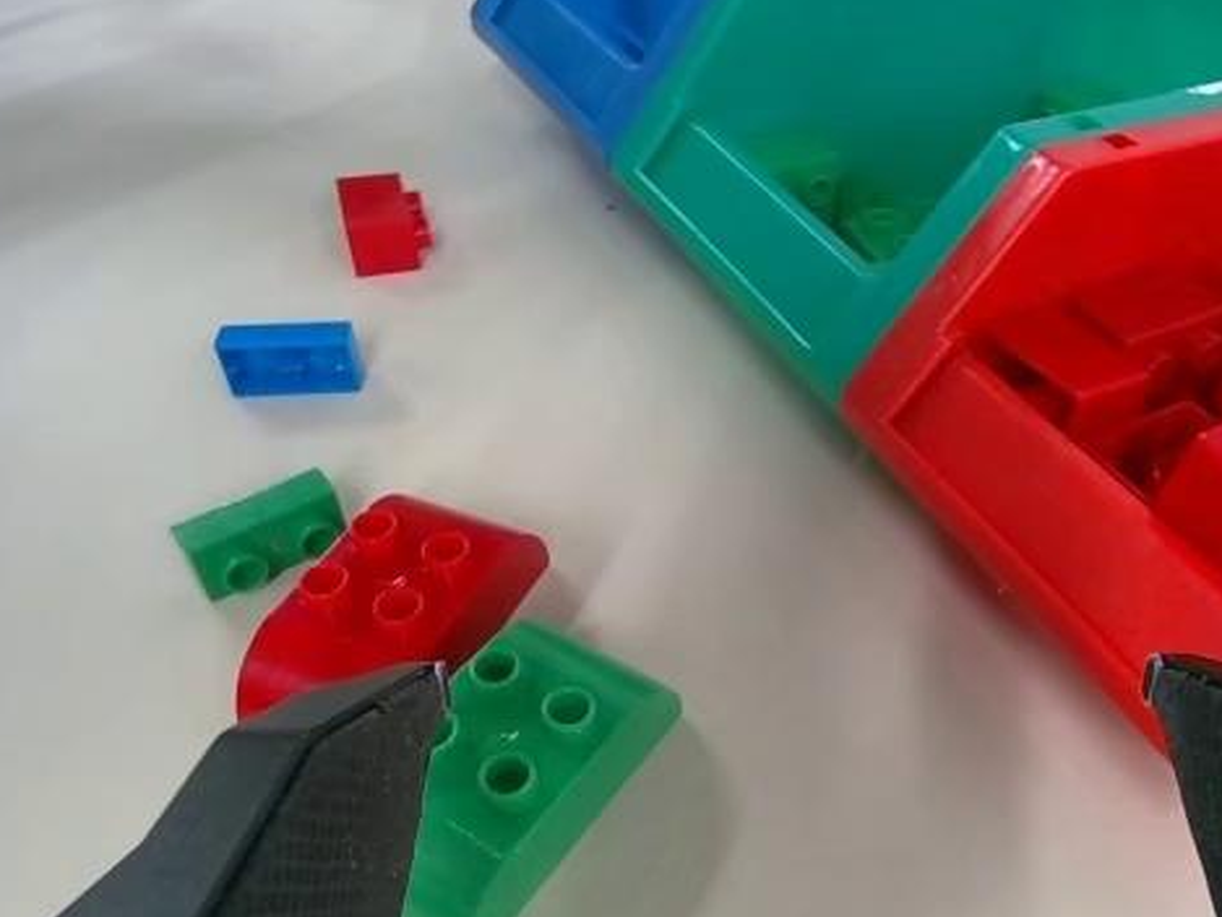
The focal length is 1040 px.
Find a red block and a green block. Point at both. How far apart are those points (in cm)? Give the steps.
Red block: at (389, 233), depth: about 29.5 cm
Green block: at (243, 543), depth: about 21.2 cm
Gap in the image plane: about 9.4 cm
Depth gap = 29.5 - 21.2 = 8.3 cm
Total distance = sqrt(gap in the image plane^2 + depth gap^2) = sqrt(9.4^2 + 8.3^2) = 12.5 cm
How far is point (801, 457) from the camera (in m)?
0.26
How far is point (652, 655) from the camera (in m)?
0.21
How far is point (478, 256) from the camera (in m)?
0.32
